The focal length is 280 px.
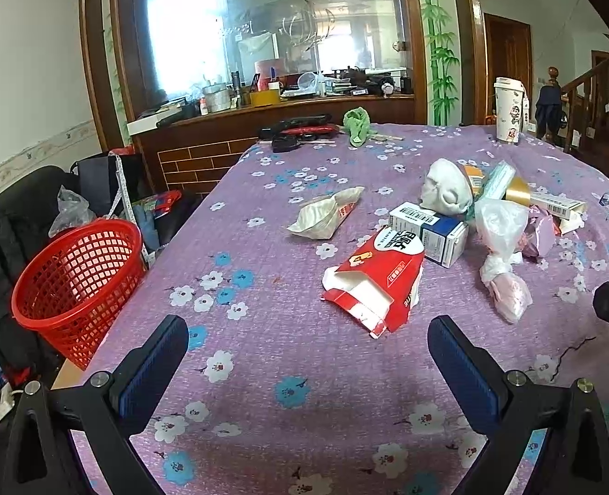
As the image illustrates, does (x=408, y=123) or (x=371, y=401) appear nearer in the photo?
(x=371, y=401)

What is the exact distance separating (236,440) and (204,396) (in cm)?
4.2

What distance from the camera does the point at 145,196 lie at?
3.934 feet

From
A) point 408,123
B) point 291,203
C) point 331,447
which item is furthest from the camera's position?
point 408,123

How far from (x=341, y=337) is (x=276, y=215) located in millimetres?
211

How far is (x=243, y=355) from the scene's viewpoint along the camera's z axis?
19.6cm

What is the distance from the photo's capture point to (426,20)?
0.77 meters

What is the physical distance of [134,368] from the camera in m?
0.07

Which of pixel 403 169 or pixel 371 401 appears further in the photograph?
pixel 403 169

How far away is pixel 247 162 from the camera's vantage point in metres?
0.57

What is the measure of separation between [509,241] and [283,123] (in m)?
0.65

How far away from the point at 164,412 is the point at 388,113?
3.340 ft

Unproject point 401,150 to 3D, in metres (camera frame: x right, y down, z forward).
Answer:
(0.210, -0.211, 0.565)

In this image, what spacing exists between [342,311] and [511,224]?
0.519 ft

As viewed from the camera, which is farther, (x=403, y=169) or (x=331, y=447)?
(x=403, y=169)

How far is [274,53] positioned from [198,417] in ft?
3.95

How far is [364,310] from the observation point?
0.20 m

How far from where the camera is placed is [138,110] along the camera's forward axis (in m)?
1.04

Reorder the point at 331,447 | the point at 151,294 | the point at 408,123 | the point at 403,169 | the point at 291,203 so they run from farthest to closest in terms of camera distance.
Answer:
the point at 408,123
the point at 403,169
the point at 291,203
the point at 151,294
the point at 331,447

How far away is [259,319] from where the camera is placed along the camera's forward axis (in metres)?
0.23

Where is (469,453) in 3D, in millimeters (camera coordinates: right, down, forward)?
(92, 119, 107)

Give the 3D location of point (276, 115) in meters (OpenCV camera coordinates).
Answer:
(-0.098, -0.459, 0.909)

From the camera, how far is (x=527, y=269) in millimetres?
220
